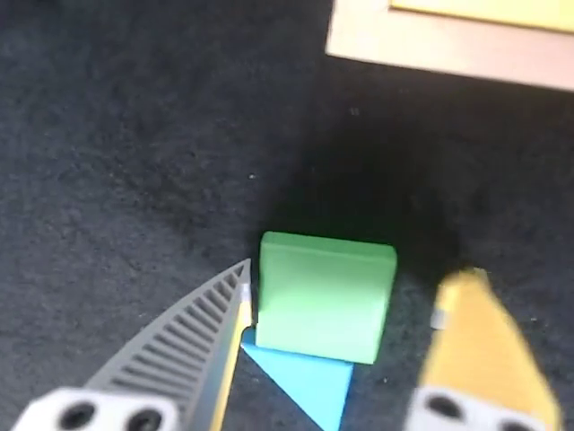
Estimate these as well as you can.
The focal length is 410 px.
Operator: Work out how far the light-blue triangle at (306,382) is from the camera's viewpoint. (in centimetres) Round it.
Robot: 12 centimetres.
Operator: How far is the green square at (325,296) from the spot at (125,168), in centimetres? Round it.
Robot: 6 centimetres.
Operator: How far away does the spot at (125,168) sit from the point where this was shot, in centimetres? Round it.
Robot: 11 centimetres.
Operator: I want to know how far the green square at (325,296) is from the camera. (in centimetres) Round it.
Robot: 10 centimetres.
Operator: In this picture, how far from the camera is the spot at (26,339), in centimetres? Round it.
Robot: 14 centimetres.
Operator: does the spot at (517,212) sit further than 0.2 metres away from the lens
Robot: Nope.
